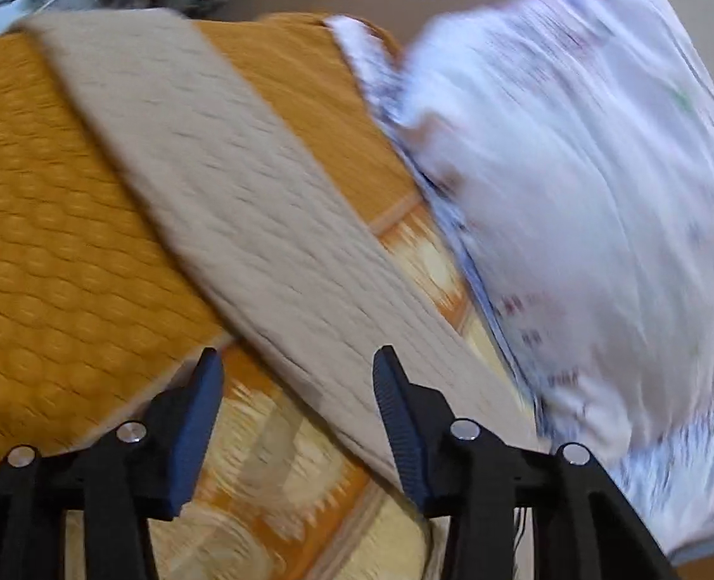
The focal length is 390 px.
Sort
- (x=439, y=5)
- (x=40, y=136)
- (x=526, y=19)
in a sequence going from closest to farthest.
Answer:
(x=40, y=136), (x=526, y=19), (x=439, y=5)

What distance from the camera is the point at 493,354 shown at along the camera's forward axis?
0.35m

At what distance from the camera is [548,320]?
0.30m

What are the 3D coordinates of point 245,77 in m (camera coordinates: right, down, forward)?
(-0.060, -0.120, 0.190)

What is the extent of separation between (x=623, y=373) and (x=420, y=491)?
0.35 meters

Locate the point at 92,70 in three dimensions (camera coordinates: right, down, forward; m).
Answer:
(-0.102, -0.087, 0.110)

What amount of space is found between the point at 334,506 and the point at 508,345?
0.790 ft

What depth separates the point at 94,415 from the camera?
90 mm

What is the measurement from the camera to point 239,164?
0.521 ft

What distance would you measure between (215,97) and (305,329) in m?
0.12

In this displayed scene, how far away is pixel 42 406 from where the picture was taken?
3.06 inches

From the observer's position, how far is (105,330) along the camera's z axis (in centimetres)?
10.0

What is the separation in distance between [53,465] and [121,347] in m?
0.05

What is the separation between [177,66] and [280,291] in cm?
11.8

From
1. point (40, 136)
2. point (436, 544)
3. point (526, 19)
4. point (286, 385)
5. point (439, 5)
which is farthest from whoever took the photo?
point (439, 5)

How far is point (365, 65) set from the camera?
0.28 meters

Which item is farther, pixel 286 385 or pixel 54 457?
pixel 286 385

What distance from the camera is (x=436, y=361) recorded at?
0.787ft

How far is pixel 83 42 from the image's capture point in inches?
4.23

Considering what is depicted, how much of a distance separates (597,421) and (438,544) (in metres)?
0.26

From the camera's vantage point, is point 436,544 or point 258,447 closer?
point 258,447

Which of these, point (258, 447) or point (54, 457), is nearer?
point (54, 457)

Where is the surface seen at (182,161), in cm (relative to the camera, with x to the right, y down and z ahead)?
(-6.8, -5.0, 13.5)
